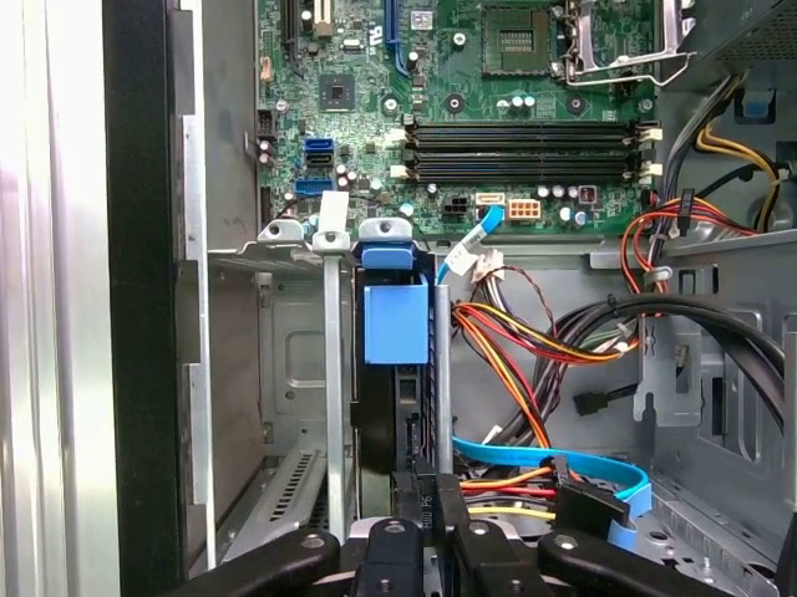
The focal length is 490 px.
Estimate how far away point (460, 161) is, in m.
0.299
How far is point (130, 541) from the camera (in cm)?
14.8
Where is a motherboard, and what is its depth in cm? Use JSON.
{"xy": [430, 108], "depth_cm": 30.3}
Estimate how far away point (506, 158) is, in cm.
29.9
